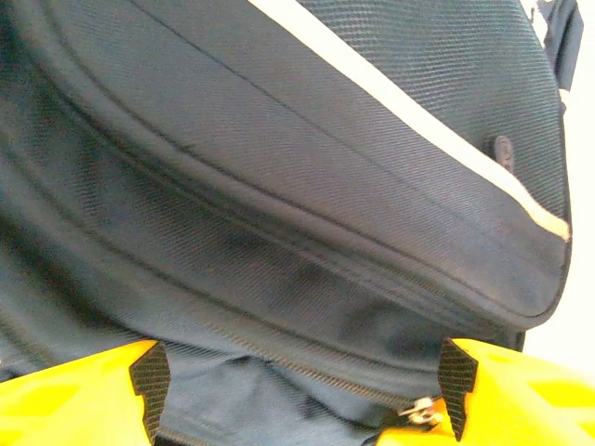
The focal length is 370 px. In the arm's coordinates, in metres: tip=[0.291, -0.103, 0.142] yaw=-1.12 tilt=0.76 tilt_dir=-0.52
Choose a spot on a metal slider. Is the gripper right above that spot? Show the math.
Metal slider: at (423, 411)
Spot straight below the gripper: (273, 342)
Error right in the image: about 0.047 m
Error up in the image: about -0.031 m
Image right, in the arm's axes = (cos(yaw), sin(yaw)) = (cos(-1.12), sin(-1.12)) = (0.436, -0.900)
Image up, in the arm's axes = (-sin(yaw), cos(yaw)) = (0.900, 0.436)
Move = error right * image right + error up * image up = 0.047 * (0.436, -0.900) + (-0.031) * (0.900, 0.436) = (-0.007, -0.056) m
Goal = tip + move = (0.291, -0.103) + (-0.007, -0.056) = (0.284, -0.159) m
Distance to move = sqrt((-0.007)^2 + (-0.056)^2) = 0.056 m
Lined up (within 0.02 m)? 0.056 >= 0.02, so no
